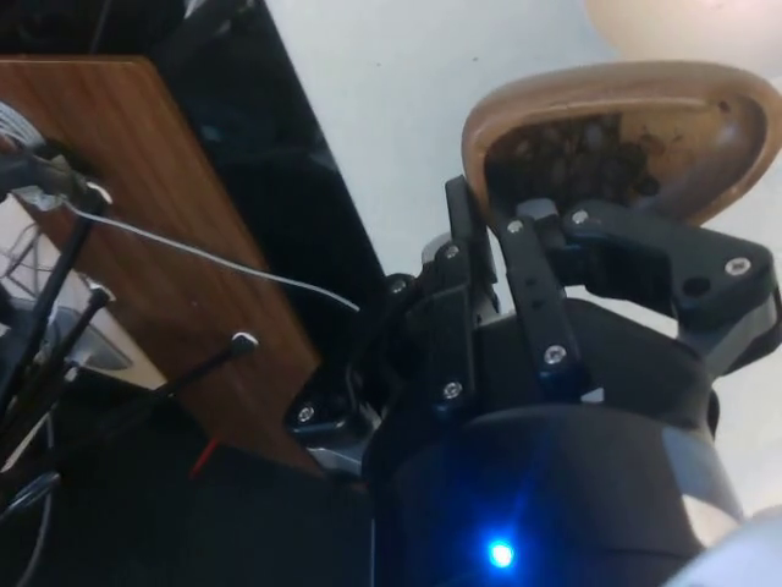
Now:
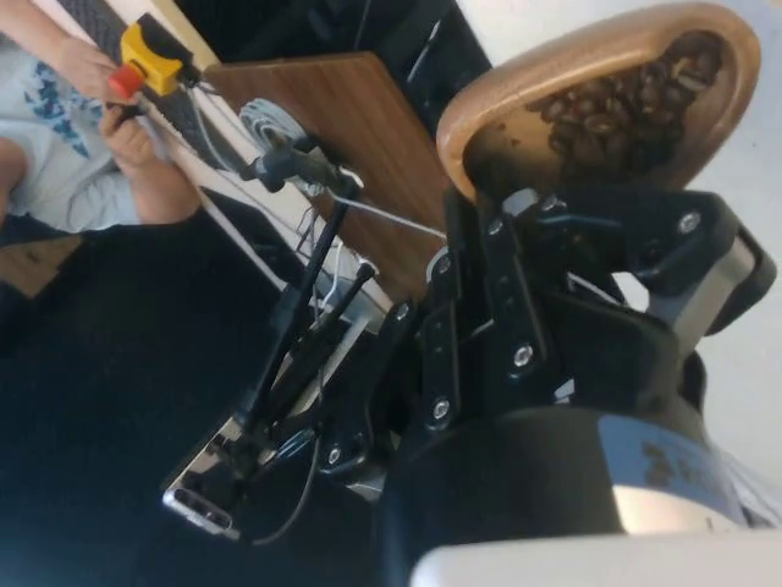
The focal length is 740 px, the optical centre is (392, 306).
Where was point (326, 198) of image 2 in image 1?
[65, 213]
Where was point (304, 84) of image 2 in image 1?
[53, 85]
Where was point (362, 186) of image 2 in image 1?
[110, 202]
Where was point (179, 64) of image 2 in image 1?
out of view
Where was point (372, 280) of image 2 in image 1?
[104, 309]
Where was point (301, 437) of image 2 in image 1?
[37, 483]
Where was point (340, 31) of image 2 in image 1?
[103, 32]
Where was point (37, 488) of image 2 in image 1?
out of view
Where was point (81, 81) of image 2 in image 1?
out of view
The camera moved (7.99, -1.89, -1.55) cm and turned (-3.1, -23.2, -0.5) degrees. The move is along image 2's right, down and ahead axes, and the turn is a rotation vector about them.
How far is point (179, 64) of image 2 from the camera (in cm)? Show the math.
Match in image 1: out of view, so can't triangulate
Depth ≈ 101.3 cm
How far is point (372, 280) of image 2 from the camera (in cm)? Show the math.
Match in image 1: (104, 309)
Lens distortion: small
Without the rotation = (104, 309) rotated by (3.1, 23.2, 0.5) degrees = (417, 268)
Shift in x = 417 - 372 = 45 px
Pixels from centre = 417 - 392 = 25 px
Depth = (focal length × move right - pixels from centre × move ahead) / shift = (740 × 7.99 - 25 × (-1.55)) / 45 = (5912.6 - (-38.75)) / 45 = 5951.35 / 45 = 132.3 cm
